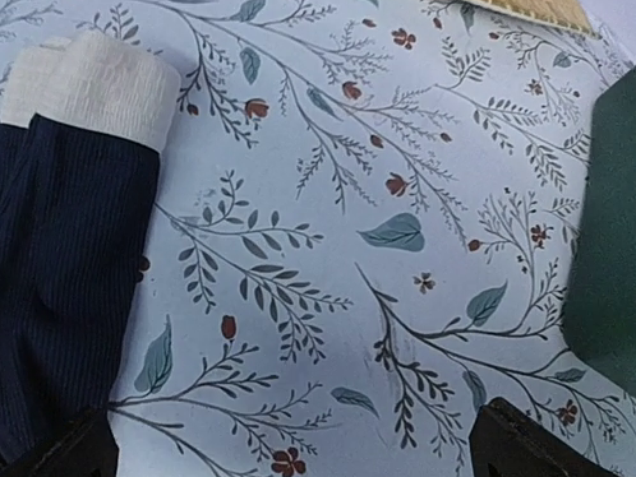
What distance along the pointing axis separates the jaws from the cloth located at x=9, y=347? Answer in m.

0.031 m

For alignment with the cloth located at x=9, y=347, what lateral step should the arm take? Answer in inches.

left by 3.9 in

